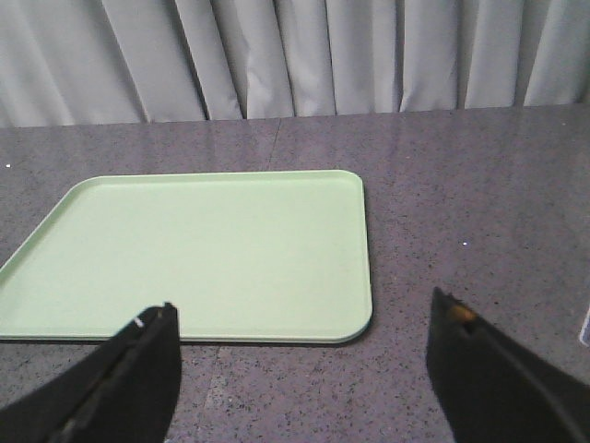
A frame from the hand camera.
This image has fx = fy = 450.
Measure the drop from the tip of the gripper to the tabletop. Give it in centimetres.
about 21.6 cm
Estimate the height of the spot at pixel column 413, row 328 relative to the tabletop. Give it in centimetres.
about 0.0 cm
